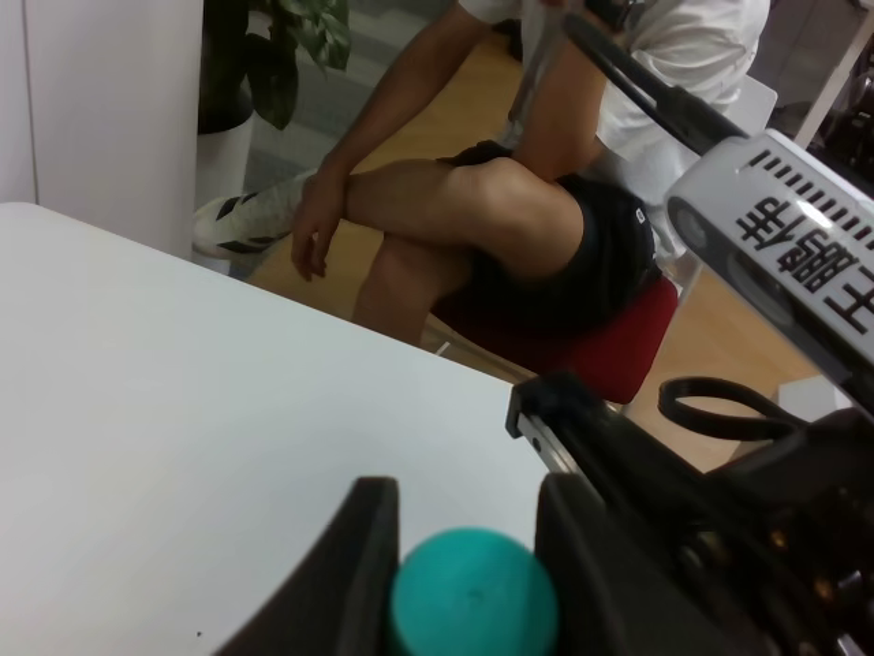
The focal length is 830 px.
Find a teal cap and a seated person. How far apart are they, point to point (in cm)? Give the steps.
Teal cap: pixel (471, 602), depth ≈ 9.9 cm
Seated person: pixel (546, 207), depth ≈ 100.3 cm
Gap in the image plane ≈ 22.2 cm
Depth gap = 100.3 - 9.9 = 90.4 cm
Straight-line distance = √(gap in the image plane² + depth gap²) = √(22.2² + 90.4²) = 93.1 cm
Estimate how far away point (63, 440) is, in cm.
49.4
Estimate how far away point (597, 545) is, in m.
0.098
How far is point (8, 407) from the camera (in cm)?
50.1
